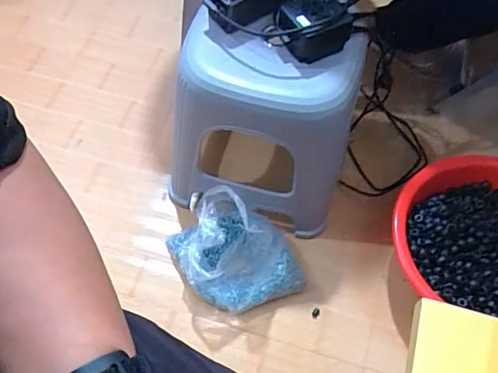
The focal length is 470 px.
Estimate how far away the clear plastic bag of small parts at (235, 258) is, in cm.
78.5
